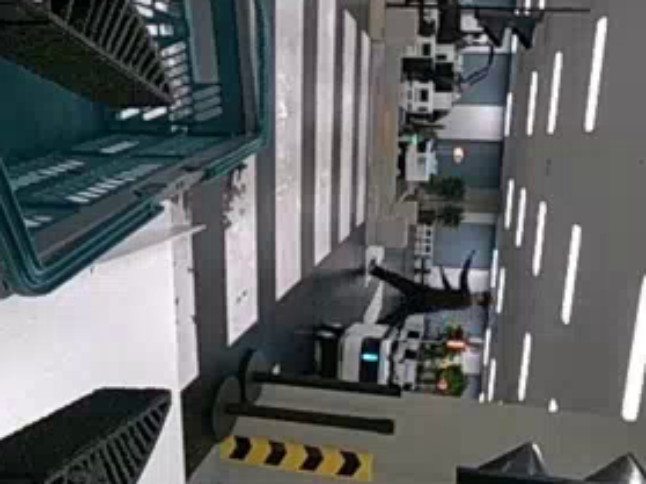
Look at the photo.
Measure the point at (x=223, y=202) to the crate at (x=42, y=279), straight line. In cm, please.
Somewhere around 230 cm.
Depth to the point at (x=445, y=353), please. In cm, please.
I'd say 1031 cm.
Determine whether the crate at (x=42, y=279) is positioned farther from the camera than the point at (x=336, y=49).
no
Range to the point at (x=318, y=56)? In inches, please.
153 in.
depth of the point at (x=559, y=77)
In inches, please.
Maybe 291 in.
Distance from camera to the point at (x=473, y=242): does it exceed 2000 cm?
no
